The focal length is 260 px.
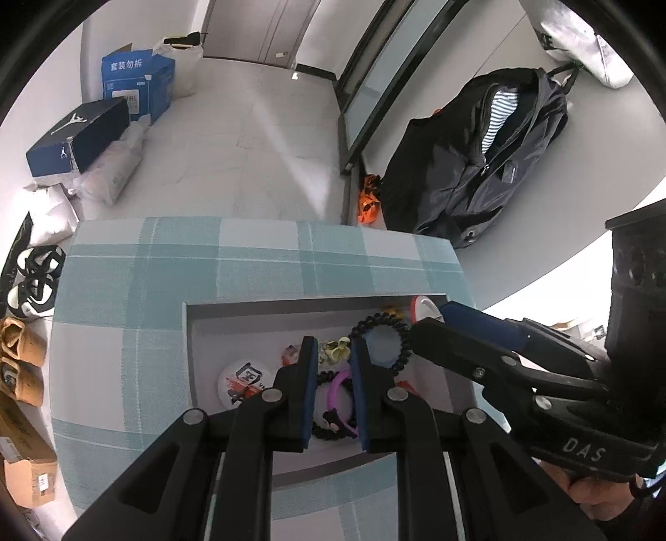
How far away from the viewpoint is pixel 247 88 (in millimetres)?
1158

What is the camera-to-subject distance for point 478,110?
0.755 ft

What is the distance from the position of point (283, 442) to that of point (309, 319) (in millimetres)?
117

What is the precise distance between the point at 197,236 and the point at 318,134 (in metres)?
1.177

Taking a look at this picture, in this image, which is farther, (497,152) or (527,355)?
(497,152)

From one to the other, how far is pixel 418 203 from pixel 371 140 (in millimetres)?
638

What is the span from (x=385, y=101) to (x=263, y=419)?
3.048 feet

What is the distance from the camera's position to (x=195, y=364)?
0.490 ft

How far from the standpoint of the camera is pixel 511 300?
0.405m

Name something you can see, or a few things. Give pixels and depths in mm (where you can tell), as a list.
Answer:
- black bead bracelet (327,433)
- desk (166,271): 170 mm

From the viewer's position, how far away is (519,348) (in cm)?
12.1

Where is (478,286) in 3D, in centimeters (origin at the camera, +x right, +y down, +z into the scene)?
(30.3, 0.5, 47.1)

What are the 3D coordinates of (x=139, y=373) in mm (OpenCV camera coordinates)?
(-133, 62, 131)

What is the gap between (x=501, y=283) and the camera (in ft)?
1.367

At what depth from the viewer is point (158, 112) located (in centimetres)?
76.6

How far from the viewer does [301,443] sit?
6.4 centimetres

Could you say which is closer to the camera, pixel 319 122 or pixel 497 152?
pixel 497 152

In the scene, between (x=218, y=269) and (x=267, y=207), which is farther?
(x=267, y=207)
